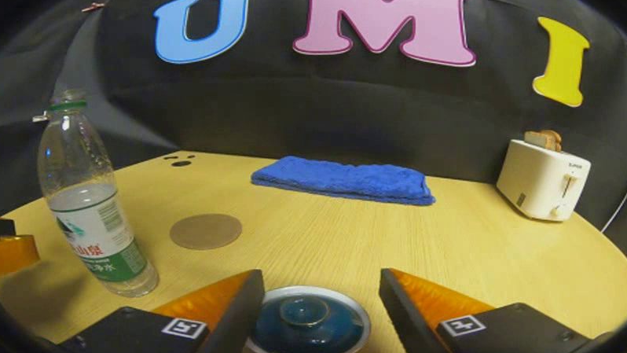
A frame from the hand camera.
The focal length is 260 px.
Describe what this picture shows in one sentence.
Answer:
A gripper is over a light wooden table with a plastic bottle, a folded blue towel, a white toaster and a round blue-topped object, in front of a black backdrop with colourful letters.
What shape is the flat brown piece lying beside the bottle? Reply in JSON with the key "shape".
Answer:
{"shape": "round"}
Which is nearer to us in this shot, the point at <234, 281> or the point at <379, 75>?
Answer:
the point at <234, 281>
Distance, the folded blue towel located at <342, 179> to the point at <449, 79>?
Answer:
about 13.8in
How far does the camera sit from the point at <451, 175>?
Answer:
about 22.3in
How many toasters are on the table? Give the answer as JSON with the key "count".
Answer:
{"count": 1}
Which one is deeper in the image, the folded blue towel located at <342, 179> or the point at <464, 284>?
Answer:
the folded blue towel located at <342, 179>
